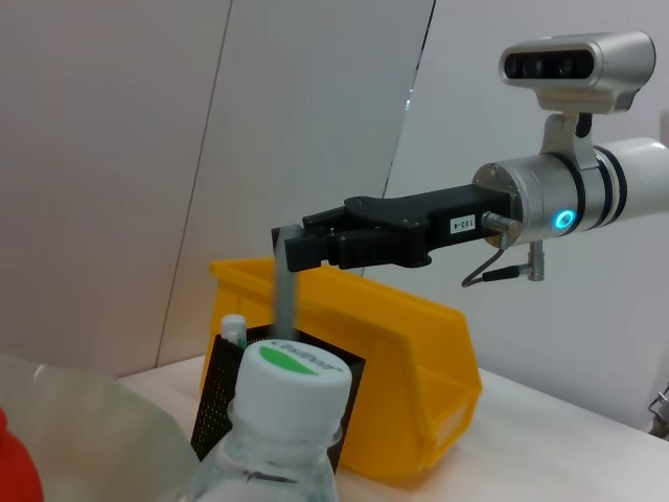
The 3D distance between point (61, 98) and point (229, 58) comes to 17.0 centimetres.
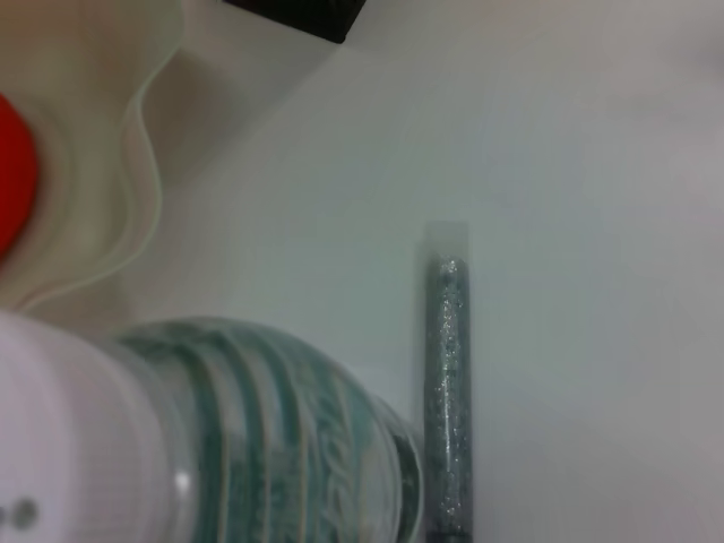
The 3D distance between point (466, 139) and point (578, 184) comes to 4.2 centimetres.
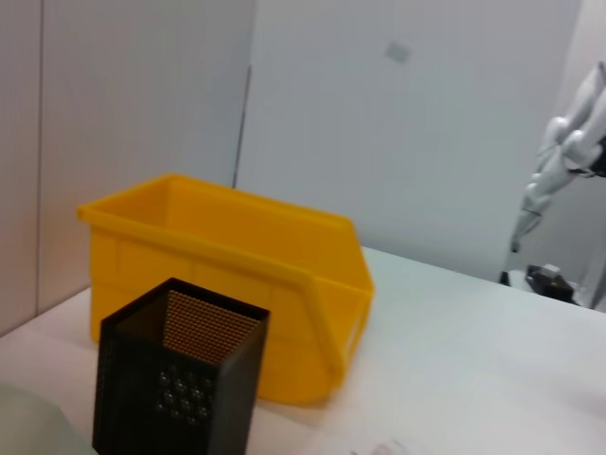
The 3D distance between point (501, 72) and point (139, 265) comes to 53.1 centimetres.
